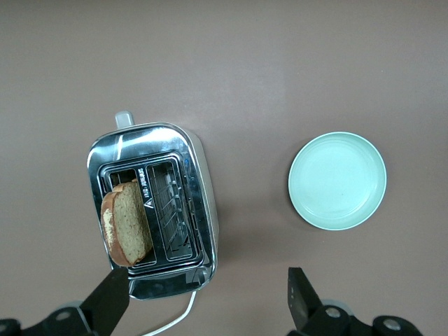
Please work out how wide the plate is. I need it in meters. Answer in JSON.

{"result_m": 0.197}

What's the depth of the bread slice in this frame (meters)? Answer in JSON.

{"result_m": 0.351}

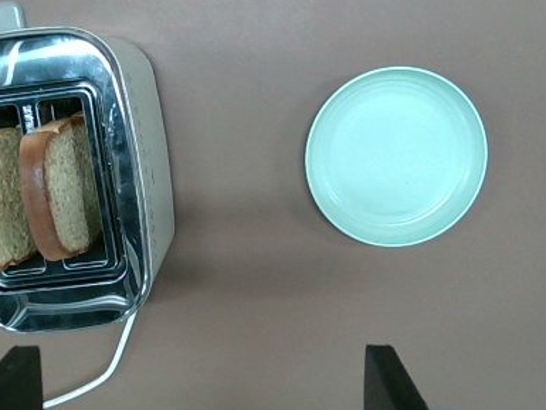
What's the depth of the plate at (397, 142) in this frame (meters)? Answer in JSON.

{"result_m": 0.611}

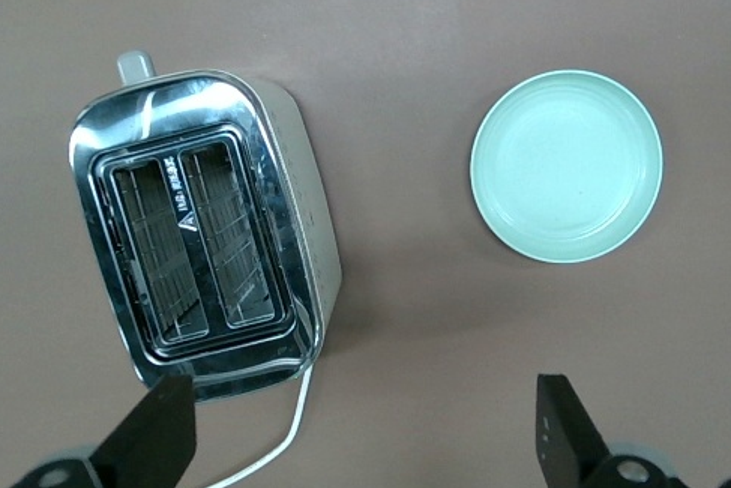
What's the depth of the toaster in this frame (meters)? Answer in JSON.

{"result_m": 0.440}

